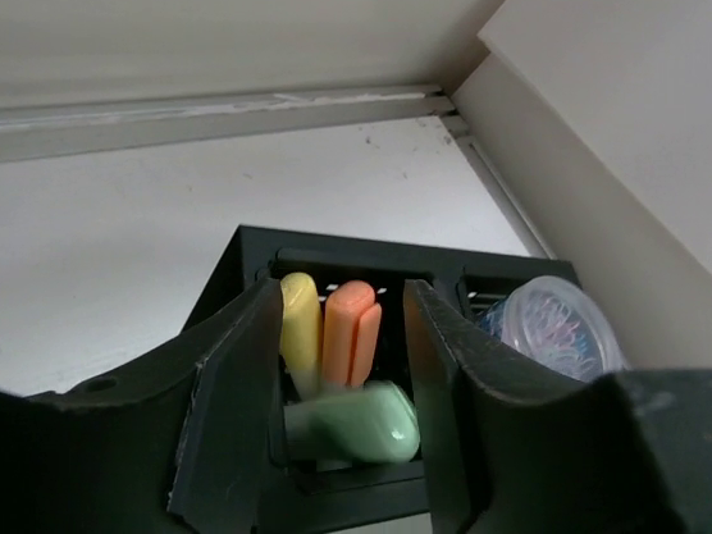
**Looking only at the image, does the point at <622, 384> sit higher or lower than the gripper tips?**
The point at <622, 384> is lower in the image.

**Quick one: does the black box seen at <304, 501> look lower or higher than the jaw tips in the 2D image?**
The black box seen at <304, 501> is lower in the 2D image.

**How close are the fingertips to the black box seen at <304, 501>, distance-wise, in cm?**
About 6.5 centimetres from the black box seen at <304, 501>.

